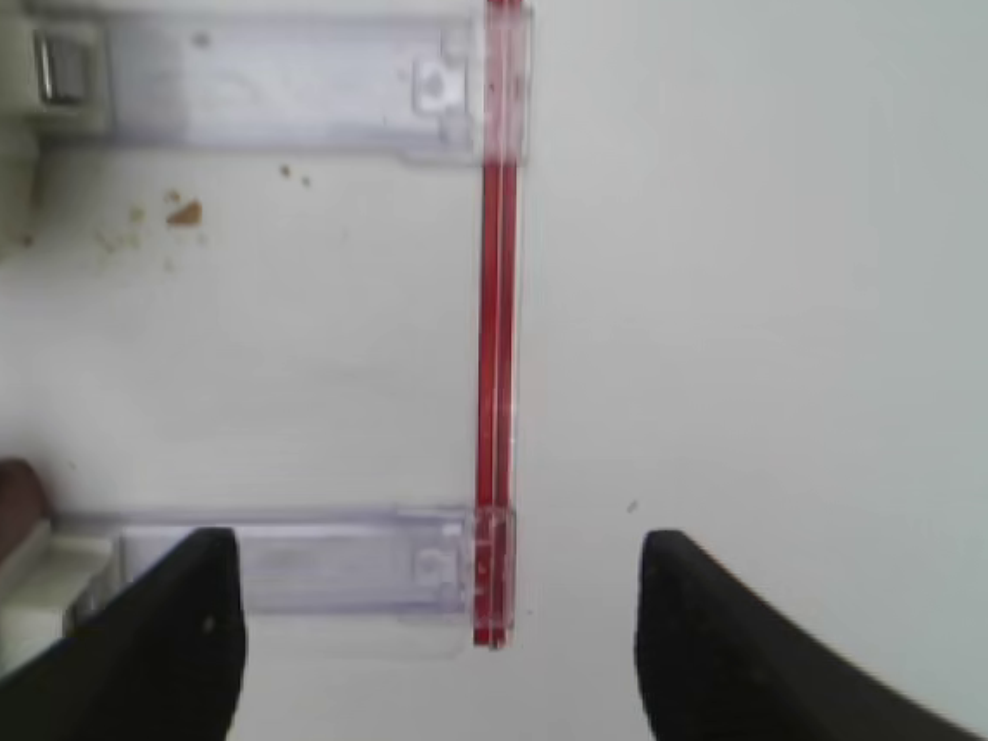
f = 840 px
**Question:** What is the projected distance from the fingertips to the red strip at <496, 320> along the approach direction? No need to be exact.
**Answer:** Roughly 0.14m

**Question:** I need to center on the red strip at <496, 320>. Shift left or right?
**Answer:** Right

